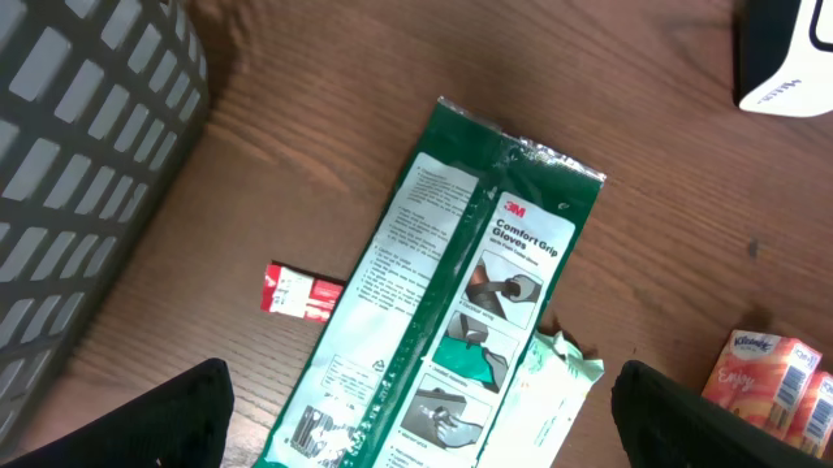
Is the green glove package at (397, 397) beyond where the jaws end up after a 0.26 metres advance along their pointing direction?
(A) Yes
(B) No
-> (B) No
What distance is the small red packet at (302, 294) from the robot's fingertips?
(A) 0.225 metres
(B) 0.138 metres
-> (A) 0.225 metres
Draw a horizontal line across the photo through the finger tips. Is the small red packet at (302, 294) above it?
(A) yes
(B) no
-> (A) yes
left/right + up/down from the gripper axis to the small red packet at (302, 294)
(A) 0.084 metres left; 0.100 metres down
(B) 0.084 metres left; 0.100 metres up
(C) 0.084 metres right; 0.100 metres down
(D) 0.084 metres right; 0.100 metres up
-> (A) 0.084 metres left; 0.100 metres down
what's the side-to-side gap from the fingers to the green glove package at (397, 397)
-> 0.014 metres left.
